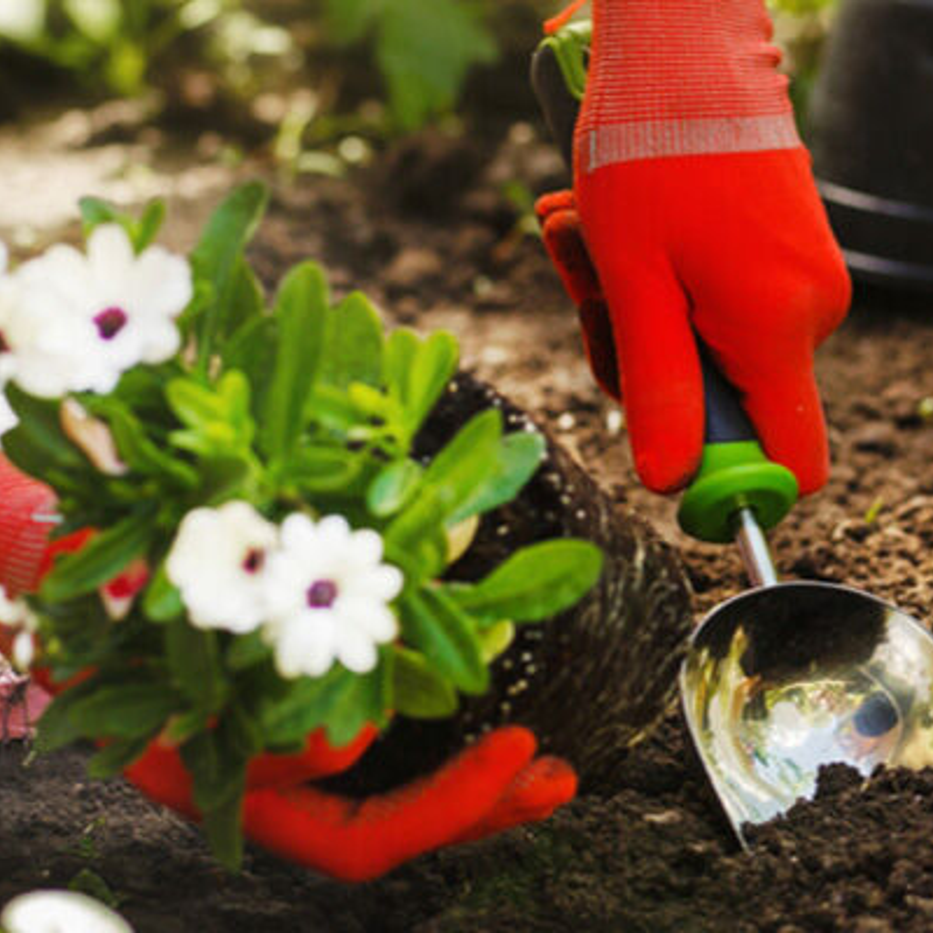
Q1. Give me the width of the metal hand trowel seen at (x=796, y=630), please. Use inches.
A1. 3 in

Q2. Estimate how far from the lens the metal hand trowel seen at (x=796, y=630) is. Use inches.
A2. 38 in

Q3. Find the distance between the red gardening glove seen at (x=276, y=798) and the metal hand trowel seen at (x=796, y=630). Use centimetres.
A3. 24 cm

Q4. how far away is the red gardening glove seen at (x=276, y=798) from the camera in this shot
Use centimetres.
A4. 77 cm

